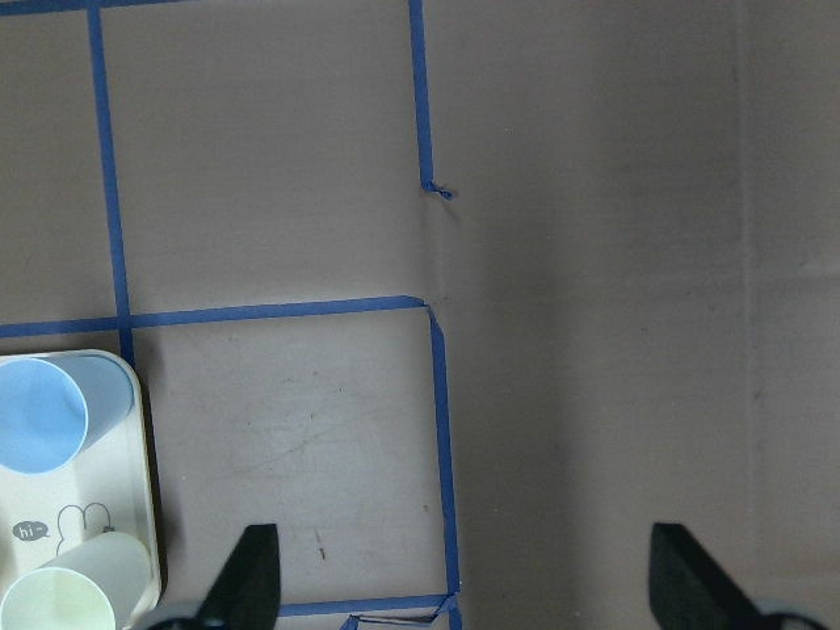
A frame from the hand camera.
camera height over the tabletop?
46.9 centimetres.
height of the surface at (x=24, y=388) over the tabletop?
3.8 centimetres.
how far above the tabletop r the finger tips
31.3 centimetres.
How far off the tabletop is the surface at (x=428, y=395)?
0.0 centimetres.
